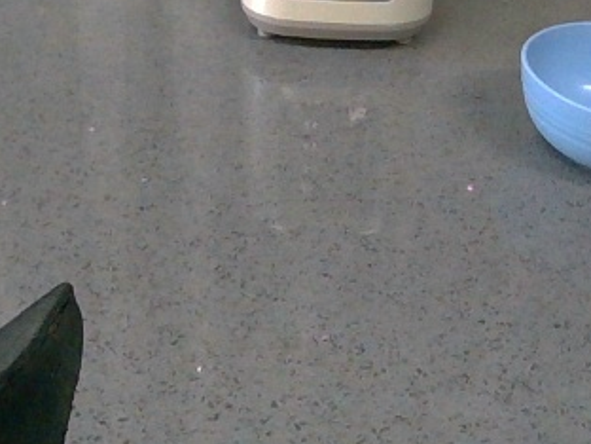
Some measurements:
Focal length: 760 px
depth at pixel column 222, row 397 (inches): 12.4
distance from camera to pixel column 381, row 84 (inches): 20.9
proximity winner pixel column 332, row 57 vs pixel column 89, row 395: pixel column 89, row 395
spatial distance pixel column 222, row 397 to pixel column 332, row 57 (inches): 12.6
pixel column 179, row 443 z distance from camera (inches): 11.8
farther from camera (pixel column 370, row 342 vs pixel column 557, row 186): pixel column 557, row 186
